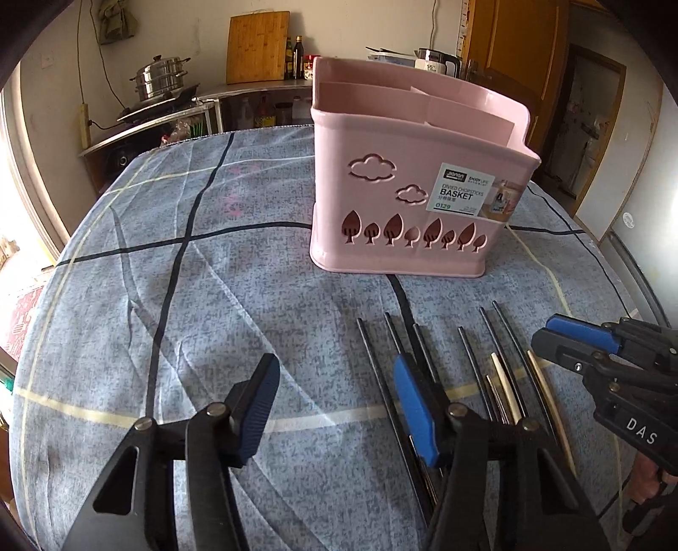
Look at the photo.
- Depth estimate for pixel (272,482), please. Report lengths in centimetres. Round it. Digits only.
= 10
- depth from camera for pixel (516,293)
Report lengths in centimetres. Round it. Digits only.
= 18
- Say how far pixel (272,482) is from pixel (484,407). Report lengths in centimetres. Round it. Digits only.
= 12
